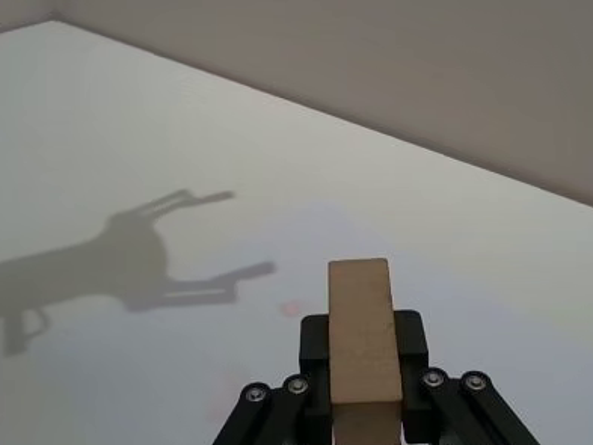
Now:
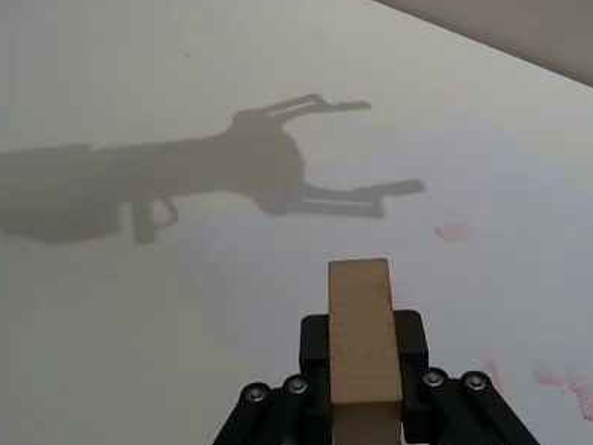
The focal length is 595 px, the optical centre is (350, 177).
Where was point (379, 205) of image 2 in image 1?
[232, 291]
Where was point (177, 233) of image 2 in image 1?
[46, 340]
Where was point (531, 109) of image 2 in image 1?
[380, 182]
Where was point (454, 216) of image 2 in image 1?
[299, 293]
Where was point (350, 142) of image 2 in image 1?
[213, 233]
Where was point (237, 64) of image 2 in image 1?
[114, 167]
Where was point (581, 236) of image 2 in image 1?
[409, 298]
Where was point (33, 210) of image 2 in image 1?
out of view
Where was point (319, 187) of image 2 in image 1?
[180, 281]
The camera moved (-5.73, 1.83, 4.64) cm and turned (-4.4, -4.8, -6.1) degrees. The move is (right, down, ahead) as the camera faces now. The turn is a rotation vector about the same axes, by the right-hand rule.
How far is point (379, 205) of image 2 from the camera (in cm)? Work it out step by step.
Match in image 1: (232, 291)
Lens distortion: small
With the camera's turn undone = (232, 291) rotated by (4.4, 4.8, 6.1) degrees = (275, 233)
Shift in x = 275 - 379 = -104 px
Pixels from centre = 275 - 350 = -75 px
Depth = (focal length * move right - pixels from centre * move ahead) / shift = (595 * (-5.73) - (-75) * 4.64) / (-104) = (-3409.35 - (-348)) / (-104) = -3061.35 / (-104) = 29.4 cm
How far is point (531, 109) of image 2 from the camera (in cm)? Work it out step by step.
Match in image 1: (380, 182)
Lens distortion: small
With the camera's turn undone = (380, 182) rotated by (4.4, 4.8, 6.1) degrees = (432, 142)
Shift in x = 432 - 531 = -99 px
Pixels from centre = 432 - 350 = 82 px
Depth = (focal length * move right - pixels from centre * move ahead) / shift = (595 * (-5.73) - 82 * 4.64) / (-99) = (-3409.35 - 380.48) / (-99) = -3789.83 / (-99) = 38.3 cm
